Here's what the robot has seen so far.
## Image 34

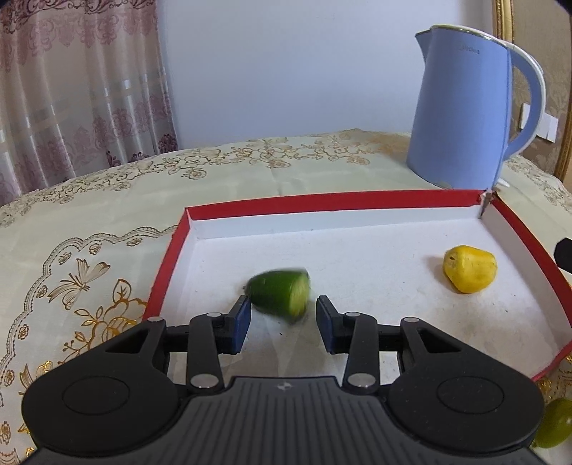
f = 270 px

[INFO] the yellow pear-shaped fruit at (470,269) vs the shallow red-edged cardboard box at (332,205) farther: the shallow red-edged cardboard box
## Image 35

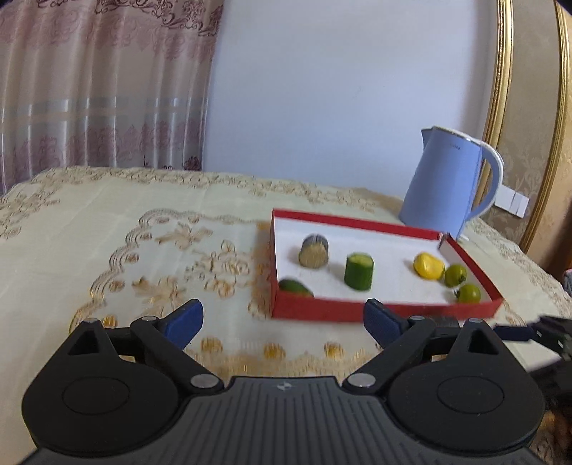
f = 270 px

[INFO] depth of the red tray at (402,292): 30.9 cm
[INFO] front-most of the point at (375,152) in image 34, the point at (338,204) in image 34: the point at (338,204) in image 34
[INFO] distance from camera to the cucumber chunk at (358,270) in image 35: 28.8 cm
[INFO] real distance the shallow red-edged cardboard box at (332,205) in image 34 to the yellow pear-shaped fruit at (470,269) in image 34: 13.0 cm
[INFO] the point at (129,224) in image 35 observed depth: 33.8 cm
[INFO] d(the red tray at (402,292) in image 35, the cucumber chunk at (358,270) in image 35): 7.6 cm
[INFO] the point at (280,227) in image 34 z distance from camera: 23.9 cm
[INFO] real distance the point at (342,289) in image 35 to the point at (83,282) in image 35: 28.8 cm
